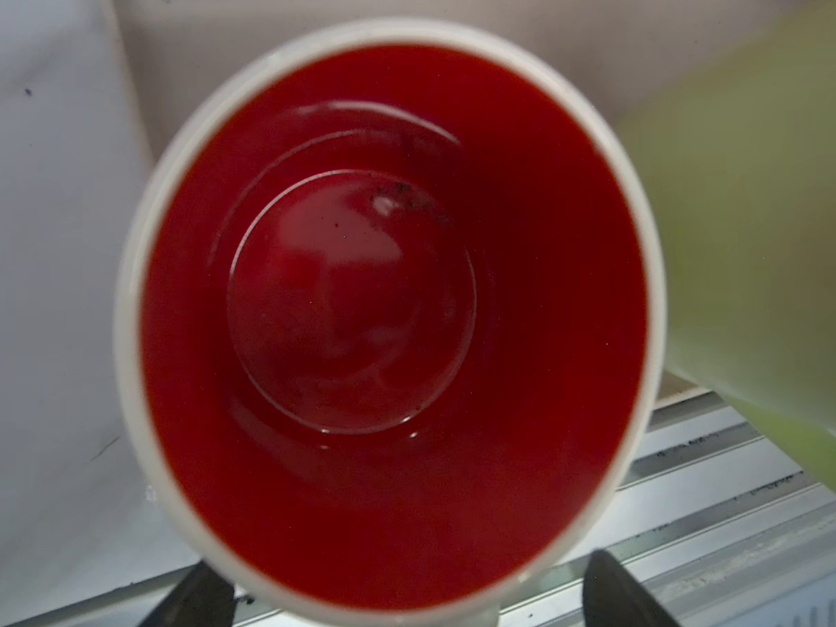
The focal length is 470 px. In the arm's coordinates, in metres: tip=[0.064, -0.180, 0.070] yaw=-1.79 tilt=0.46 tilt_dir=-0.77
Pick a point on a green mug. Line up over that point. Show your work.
Green mug: pixel (760, 235)
Going straight down, the gripper lands at: (357, 465)
Gap right in the image ≈ 0.053 m
Gap up in the image ≈ 0.064 m
Image right, in the arm's axes = (cos(yaw), sin(yaw)) = (cos(-1.79), sin(-1.79)) = (-0.217, -0.976)
Image up, in the arm's axes = (-sin(yaw), cos(yaw)) = (0.976, -0.217)
Move = gap right · image right + gap up · image up = 0.053 · (-0.217, -0.976) + 0.064 · (0.976, -0.217) = (0.051, -0.066) m
Target = tip + move = (0.064, -0.180) + (0.051, -0.066) = (0.115, -0.246) m
Distance to move = √(0.051² + (-0.066)²) = 0.083 m
Lined up already (within 0.02 m)? 0.083 ≥ 0.02, so no
